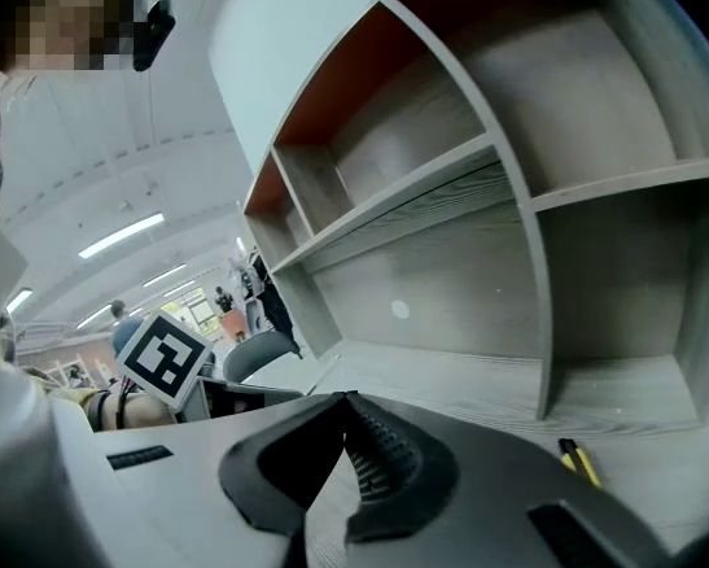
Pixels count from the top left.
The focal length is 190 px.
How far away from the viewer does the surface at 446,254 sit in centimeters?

Approx. 34.4 cm.

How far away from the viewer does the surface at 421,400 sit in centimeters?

Approx. 31.8 cm.

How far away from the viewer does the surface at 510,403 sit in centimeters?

Approx. 22.6 cm.

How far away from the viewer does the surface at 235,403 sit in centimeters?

Approx. 15.5 cm.

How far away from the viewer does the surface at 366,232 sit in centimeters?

Approx. 43.4 cm.

